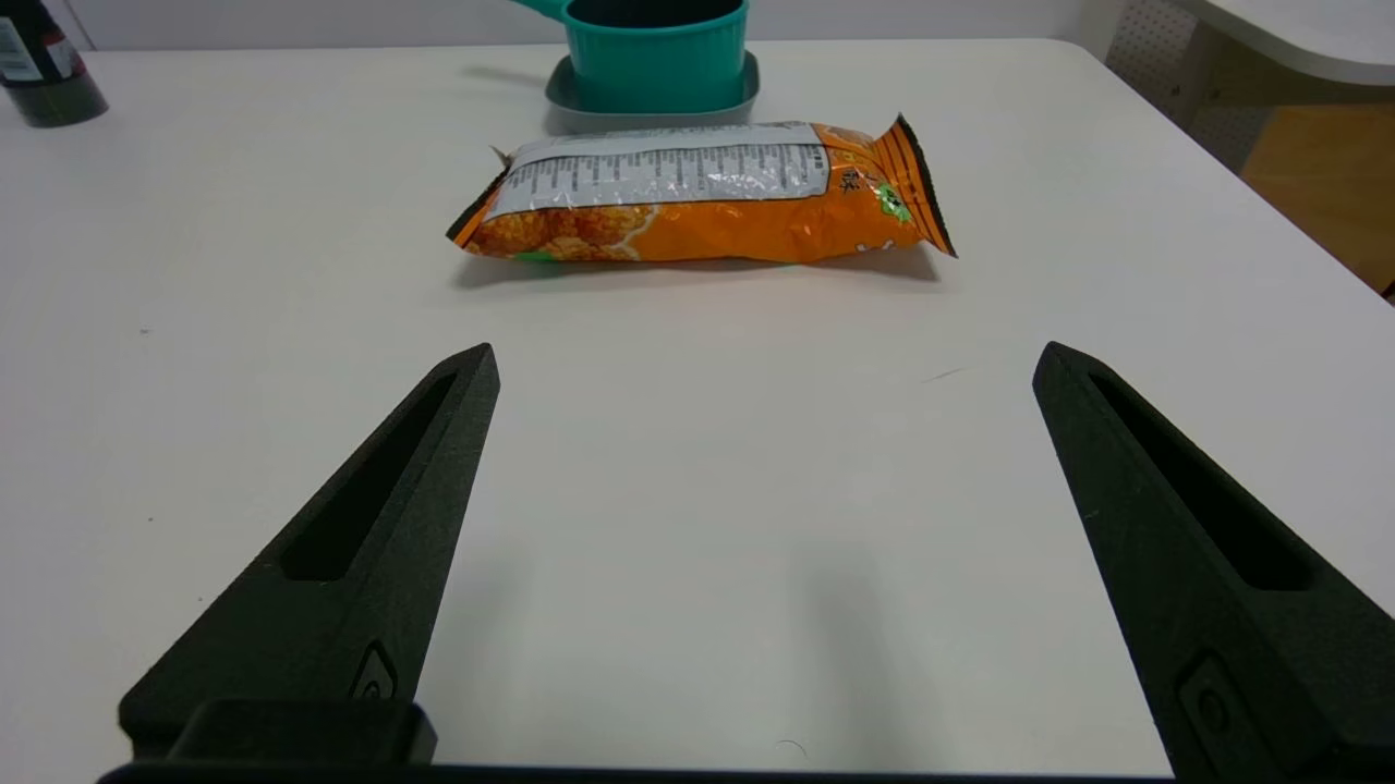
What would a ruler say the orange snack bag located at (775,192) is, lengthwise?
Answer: 0.216 m.
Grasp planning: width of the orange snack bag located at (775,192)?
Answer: 0.061 m.
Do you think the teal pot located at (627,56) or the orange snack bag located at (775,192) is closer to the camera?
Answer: The orange snack bag.
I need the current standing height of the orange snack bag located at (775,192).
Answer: 0.051 m.
